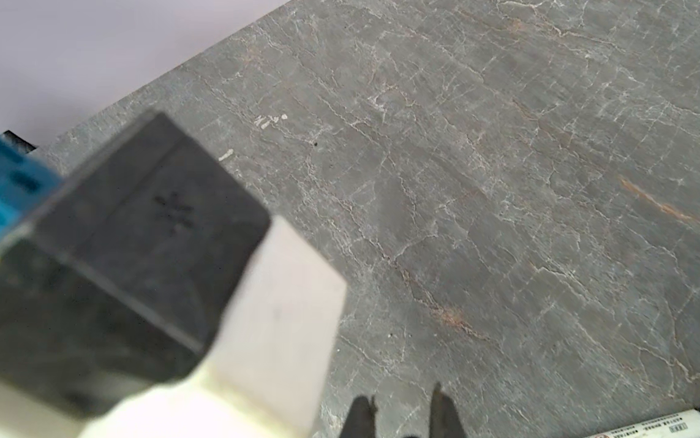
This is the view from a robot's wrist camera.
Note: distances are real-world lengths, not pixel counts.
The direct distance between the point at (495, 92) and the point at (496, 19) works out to 3.6 inches.
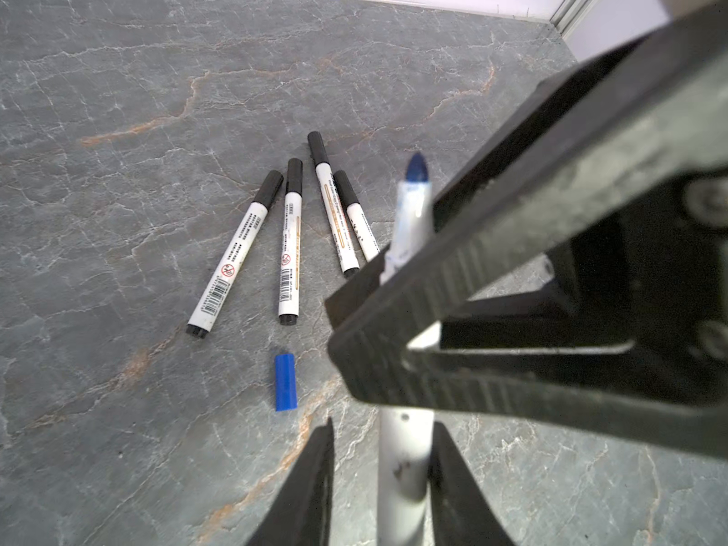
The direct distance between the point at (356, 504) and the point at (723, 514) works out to 14.2 inches.
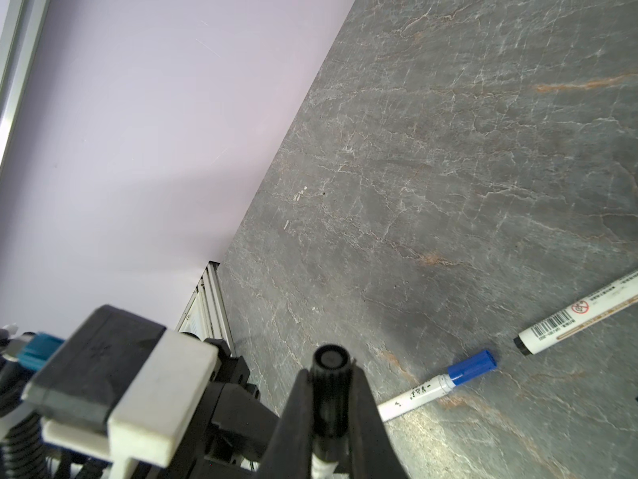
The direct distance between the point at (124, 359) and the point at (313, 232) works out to 12.9 inches.
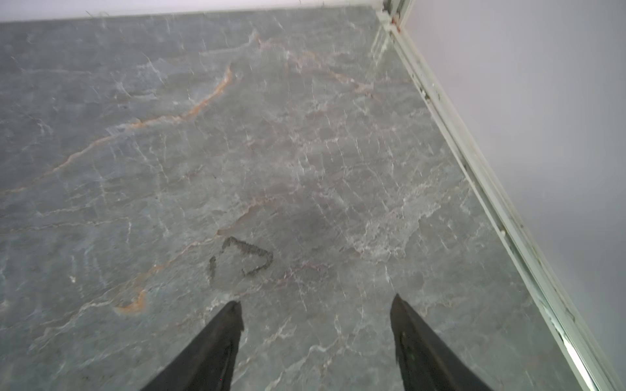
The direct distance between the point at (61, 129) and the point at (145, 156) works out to 3.1 inches.
